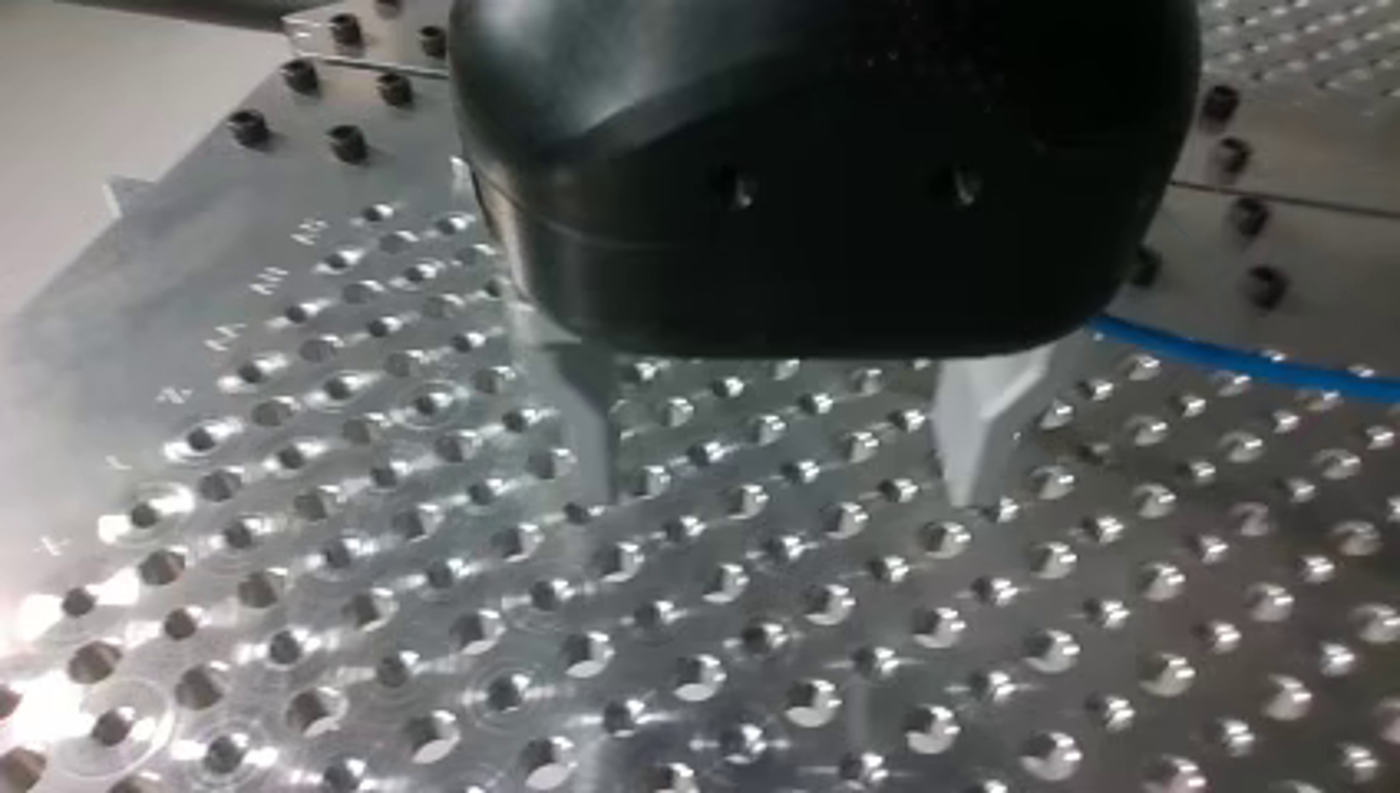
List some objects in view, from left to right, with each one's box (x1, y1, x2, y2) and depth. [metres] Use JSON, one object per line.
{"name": "black bolt", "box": [228, 109, 271, 149], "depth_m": 0.278}
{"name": "black bolt", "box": [281, 59, 320, 96], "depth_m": 0.299}
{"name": "black bolt", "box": [327, 126, 370, 162], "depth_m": 0.273}
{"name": "black bolt", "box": [376, 73, 413, 106], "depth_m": 0.293}
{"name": "black bolt", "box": [419, 26, 446, 59], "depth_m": 0.316}
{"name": "black bolt", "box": [1129, 245, 1162, 287], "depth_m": 0.247}
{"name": "black bolt", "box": [1202, 86, 1242, 126], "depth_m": 0.304}
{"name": "black bolt", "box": [1212, 139, 1251, 175], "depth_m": 0.283}
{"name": "black bolt", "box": [1228, 198, 1271, 238], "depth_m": 0.263}
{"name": "black bolt", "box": [1245, 264, 1288, 311], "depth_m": 0.244}

